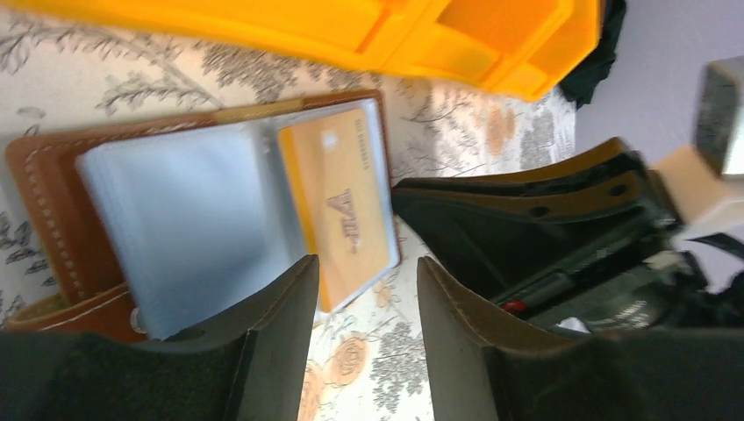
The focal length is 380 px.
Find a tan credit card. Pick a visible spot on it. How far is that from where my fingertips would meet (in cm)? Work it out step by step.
Where the fingertips would meet: pixel (368, 262), depth ≈ 14.9 cm
Tan credit card: pixel (324, 144), depth ≈ 16.6 cm
Ahead = object depth − fingertip depth = 16.6 − 14.9 = 1.7 cm
Right of the fingertips ≈ -2.0 cm
Down from the fingertips ≈ -5.0 cm
Total distance = √(ahead² + right² + down²) = √(1.7² + (-2.0)² + (-5.0)²) = 5.6 cm
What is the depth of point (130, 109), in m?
0.116
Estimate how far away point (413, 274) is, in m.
0.256
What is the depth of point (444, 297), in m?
0.098
